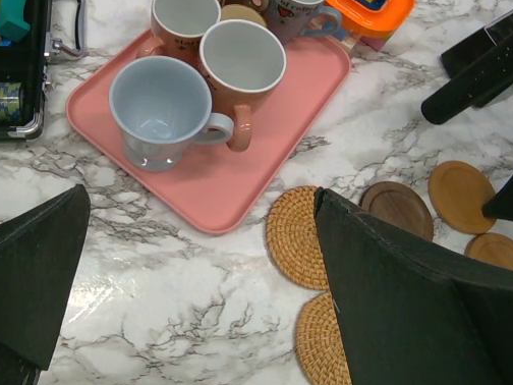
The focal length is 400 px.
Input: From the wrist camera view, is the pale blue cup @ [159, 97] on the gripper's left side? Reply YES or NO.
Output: YES.
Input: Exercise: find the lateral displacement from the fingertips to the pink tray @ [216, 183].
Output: 0.5 cm right.
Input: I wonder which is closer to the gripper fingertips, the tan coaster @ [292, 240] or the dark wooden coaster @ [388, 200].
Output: The tan coaster.
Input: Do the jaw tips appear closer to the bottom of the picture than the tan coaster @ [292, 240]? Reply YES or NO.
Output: NO.
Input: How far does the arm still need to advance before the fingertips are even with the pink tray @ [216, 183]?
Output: 15.8 cm.
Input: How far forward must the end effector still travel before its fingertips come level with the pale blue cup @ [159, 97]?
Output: 20.2 cm.
